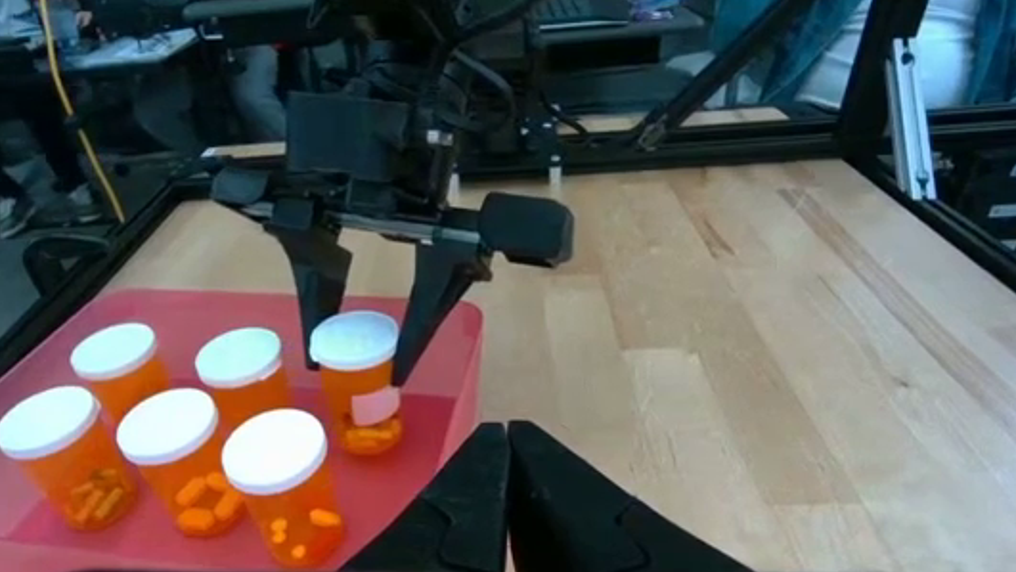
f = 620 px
the depth at the pill bottle @ (50, 435)?
Depth: 11.7 inches.
What is the length of the pill bottle @ (50, 435) at its widest or tallest, whichever is longer?
I'd guess 3.0 inches.
